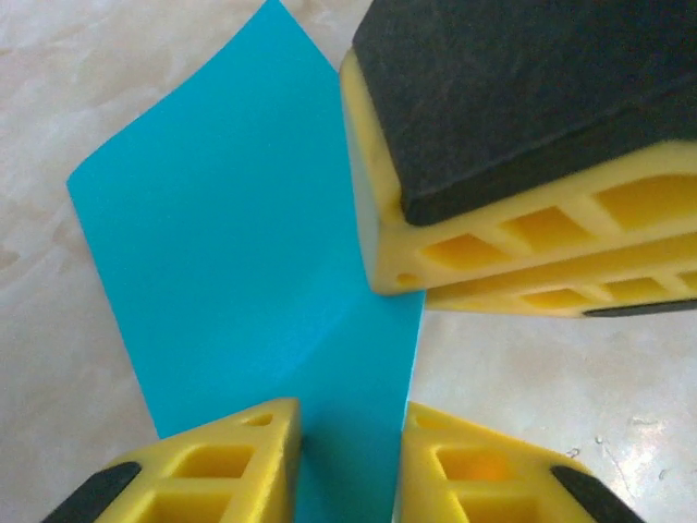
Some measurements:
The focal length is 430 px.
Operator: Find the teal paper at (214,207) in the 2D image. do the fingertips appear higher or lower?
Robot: Lower.
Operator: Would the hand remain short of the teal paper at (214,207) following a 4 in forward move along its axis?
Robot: No.
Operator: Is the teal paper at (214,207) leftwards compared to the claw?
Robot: Yes.
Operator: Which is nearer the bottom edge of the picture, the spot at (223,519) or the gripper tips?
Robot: The spot at (223,519).
